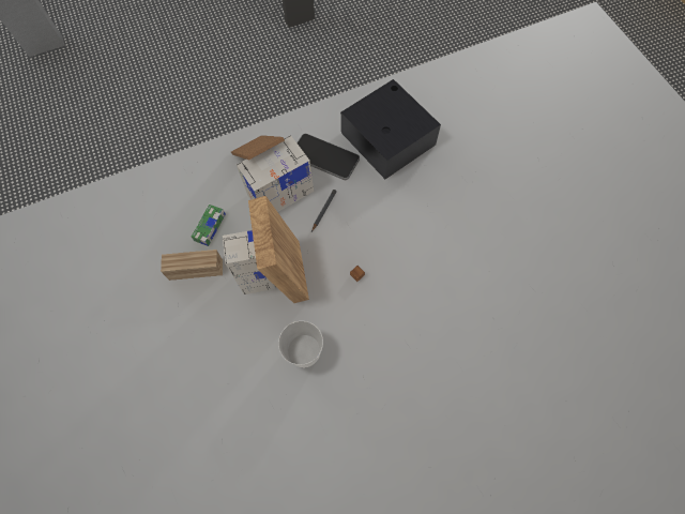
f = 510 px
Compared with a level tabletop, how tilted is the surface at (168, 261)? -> Approximately 0°.
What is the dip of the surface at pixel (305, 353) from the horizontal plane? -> Approximately 0°.
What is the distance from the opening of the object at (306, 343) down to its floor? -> Approximately 6.6 cm.
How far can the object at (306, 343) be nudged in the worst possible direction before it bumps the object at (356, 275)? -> Approximately 13.8 cm.
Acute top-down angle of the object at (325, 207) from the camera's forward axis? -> Approximately 28°.
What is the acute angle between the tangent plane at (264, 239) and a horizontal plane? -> Approximately 11°.
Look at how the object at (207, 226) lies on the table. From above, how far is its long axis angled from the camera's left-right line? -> Approximately 69°.
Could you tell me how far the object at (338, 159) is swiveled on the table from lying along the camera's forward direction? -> Approximately 61°.
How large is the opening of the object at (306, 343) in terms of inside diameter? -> Approximately 7.7 cm.
